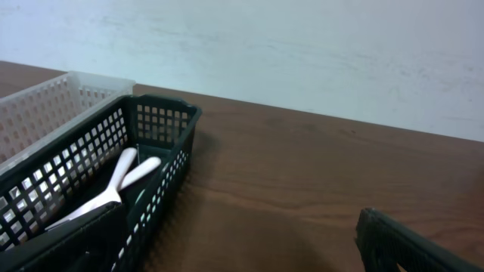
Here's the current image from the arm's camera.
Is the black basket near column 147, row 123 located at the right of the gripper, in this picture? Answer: No
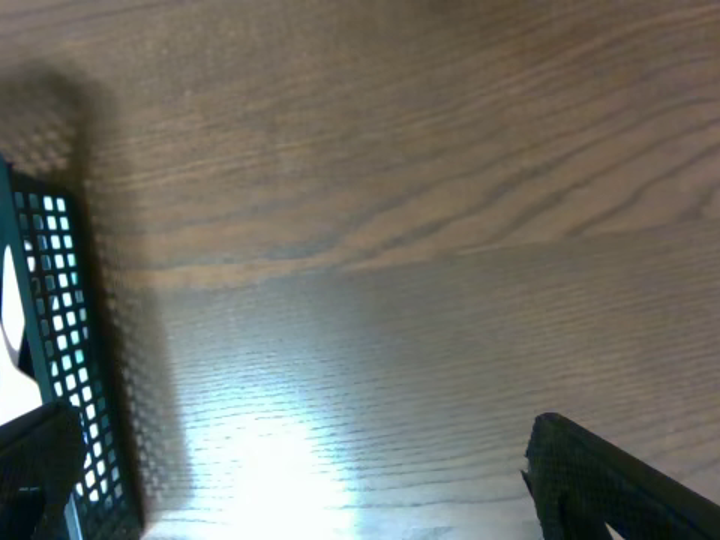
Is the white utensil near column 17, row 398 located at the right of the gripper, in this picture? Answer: No
